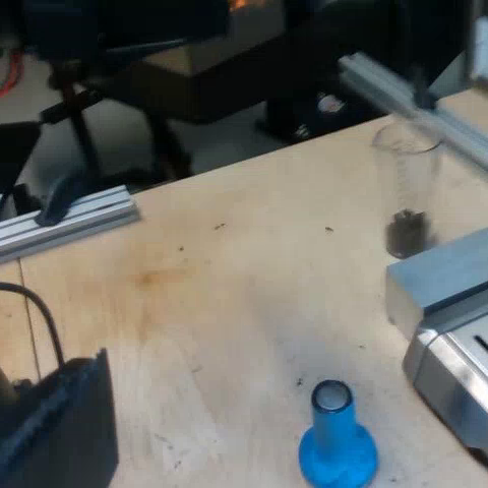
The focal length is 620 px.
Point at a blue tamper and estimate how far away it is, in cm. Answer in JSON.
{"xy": [336, 442], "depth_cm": 36.6}
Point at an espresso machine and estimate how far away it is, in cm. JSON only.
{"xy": [476, 376], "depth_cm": 37.5}
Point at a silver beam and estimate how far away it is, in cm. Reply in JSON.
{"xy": [476, 259], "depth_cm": 46.2}
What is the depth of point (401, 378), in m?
0.447
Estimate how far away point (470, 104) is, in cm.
74.8
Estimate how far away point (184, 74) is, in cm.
103.9
